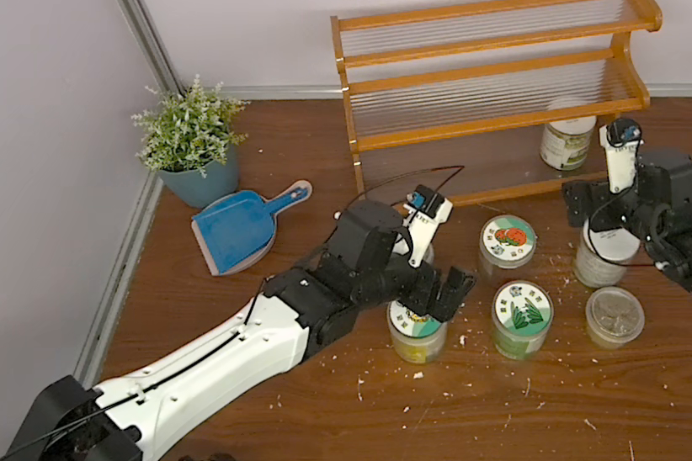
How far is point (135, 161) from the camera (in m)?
0.965
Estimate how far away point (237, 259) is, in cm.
98.1
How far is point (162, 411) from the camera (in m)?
0.455
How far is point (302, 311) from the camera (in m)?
0.582
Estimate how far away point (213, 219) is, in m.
1.038
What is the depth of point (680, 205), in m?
0.670
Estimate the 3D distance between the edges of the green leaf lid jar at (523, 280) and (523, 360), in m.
0.112
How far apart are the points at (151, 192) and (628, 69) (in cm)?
89.8
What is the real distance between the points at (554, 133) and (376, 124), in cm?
30.1
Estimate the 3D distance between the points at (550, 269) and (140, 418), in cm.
67.4
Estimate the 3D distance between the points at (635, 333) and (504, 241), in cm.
22.1
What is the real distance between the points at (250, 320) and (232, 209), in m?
0.522
